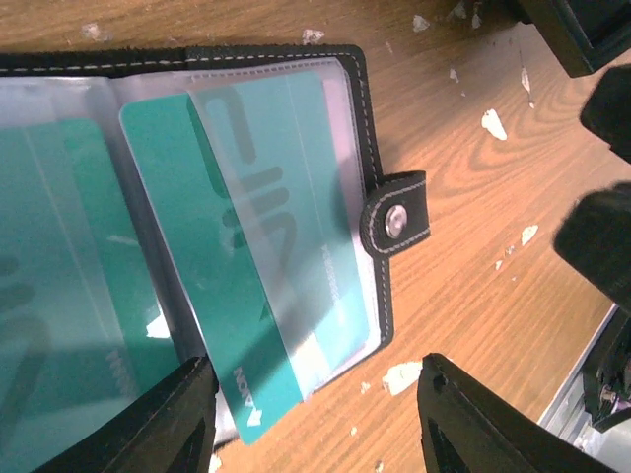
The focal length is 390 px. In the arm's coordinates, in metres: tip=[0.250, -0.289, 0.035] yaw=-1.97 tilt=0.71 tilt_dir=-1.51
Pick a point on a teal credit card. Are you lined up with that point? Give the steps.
Teal credit card: at (252, 219)
Going straight down, the gripper lands at: (283, 357)
Gap right in the image ≈ -0.008 m
Gap up in the image ≈ 0.039 m
Image right, in the arm's axes = (cos(yaw), sin(yaw)) = (cos(-1.97), sin(-1.97)) = (-0.389, -0.921)
Image up, in the arm's axes = (-sin(yaw), cos(yaw)) = (0.921, -0.389)
Move = gap right × image right + gap up × image up = -0.008 × (-0.389, -0.921) + 0.039 × (0.921, -0.389) = (0.039, -0.008) m
Goal = tip + move = (0.250, -0.289) + (0.039, -0.008) = (0.289, -0.297) m
Length of the move = √(0.039² + (-0.008)²) = 0.040 m
Lined up (within 0.02 m)? 0.040 ≥ 0.02, so no
